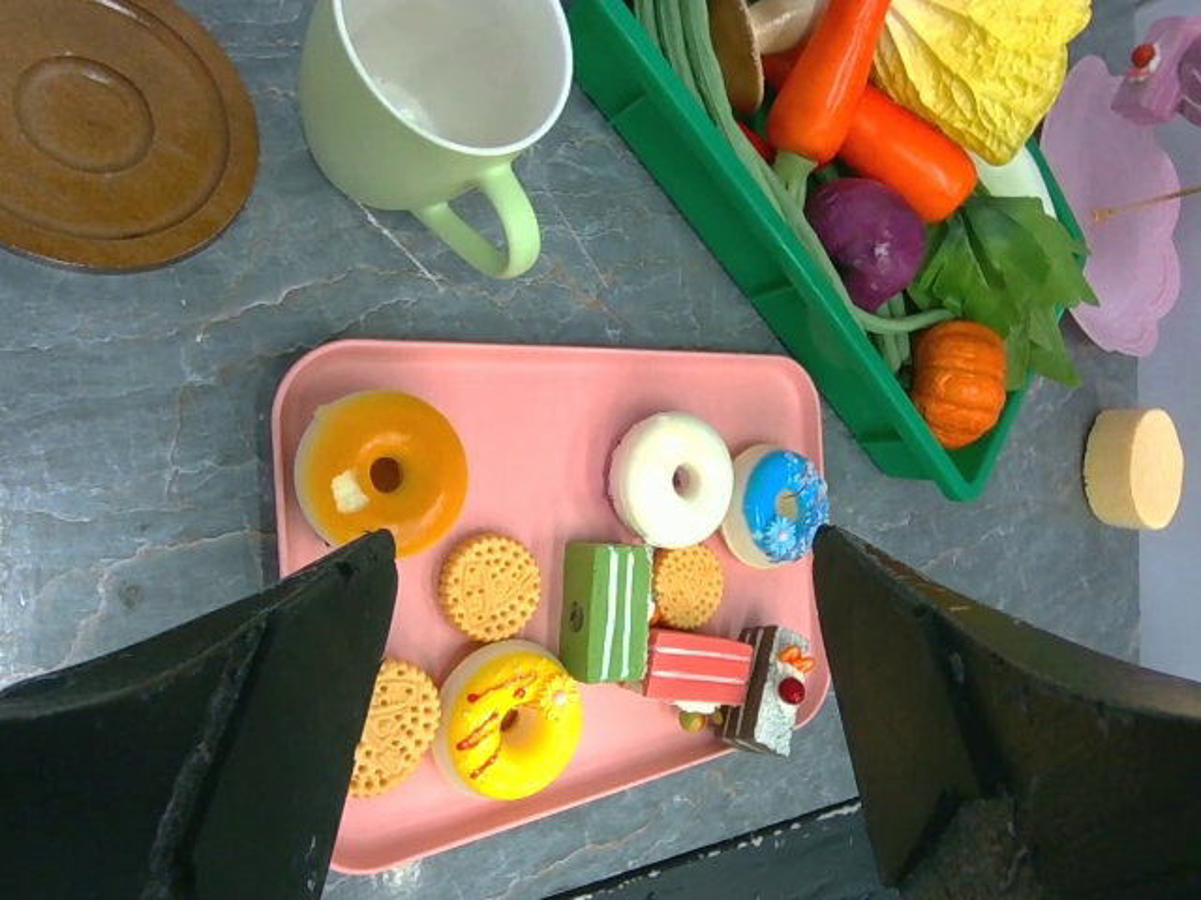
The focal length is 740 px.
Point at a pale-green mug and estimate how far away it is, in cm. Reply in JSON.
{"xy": [426, 94], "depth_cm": 31.0}
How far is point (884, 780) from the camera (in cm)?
11.0
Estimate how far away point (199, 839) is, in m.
0.08
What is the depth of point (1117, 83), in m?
0.67
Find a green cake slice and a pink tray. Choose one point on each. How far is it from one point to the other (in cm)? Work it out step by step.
Green cake slice: at (607, 576), depth: about 34.5 cm
Pink tray: at (539, 413), depth: about 35.7 cm
Offset in the image plane: about 8.4 cm
Depth offset = 35.7 - 34.5 = 1.2 cm
Distance = sqrt(offset in the image plane^2 + depth offset^2) = sqrt(8.4^2 + 1.2^2) = 8.5 cm
